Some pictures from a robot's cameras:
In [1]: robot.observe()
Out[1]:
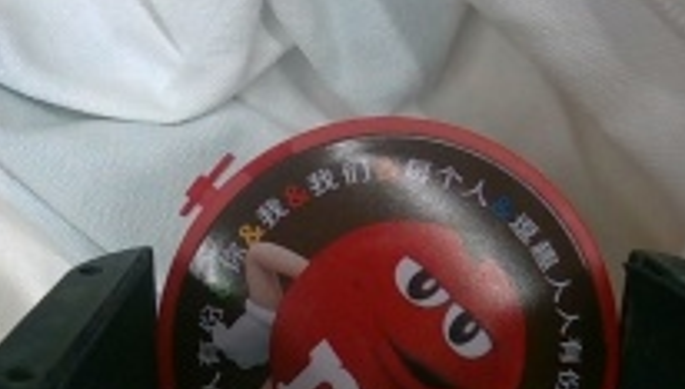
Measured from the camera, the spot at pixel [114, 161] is sixteen centimetres away.
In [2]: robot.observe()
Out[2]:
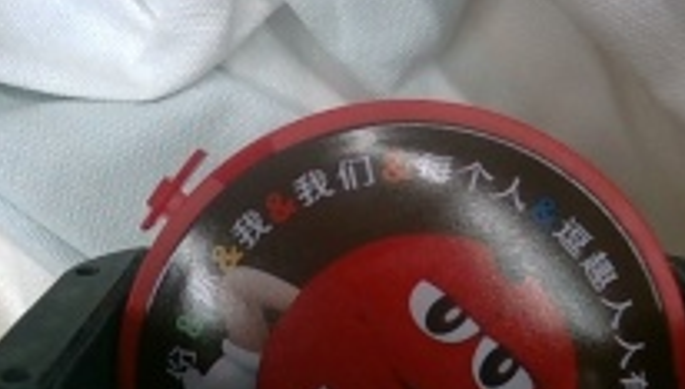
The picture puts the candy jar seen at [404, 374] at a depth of seven centimetres.
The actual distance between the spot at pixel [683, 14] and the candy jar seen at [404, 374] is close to seven centimetres.
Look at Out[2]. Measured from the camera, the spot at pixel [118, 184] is fourteen centimetres away.
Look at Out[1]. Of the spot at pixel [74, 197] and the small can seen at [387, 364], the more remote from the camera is the spot at pixel [74, 197].
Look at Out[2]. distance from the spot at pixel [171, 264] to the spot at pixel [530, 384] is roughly four centimetres
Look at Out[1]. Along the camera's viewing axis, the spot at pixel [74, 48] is sixteen centimetres out.
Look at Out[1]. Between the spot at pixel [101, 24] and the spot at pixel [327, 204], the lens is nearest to the spot at pixel [327, 204].
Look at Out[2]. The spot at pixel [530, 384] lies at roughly seven centimetres from the camera.
